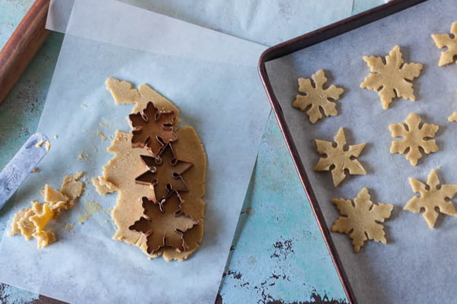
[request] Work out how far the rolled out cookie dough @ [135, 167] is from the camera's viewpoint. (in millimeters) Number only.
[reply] 968
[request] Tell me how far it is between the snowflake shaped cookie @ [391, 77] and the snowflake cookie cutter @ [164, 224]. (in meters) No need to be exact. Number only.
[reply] 0.35
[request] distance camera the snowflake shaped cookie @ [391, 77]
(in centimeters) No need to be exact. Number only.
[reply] 93
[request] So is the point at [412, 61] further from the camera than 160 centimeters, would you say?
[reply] Nope.
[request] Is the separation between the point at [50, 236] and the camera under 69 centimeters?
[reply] Nope.
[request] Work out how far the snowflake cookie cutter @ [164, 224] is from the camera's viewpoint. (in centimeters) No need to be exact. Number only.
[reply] 95
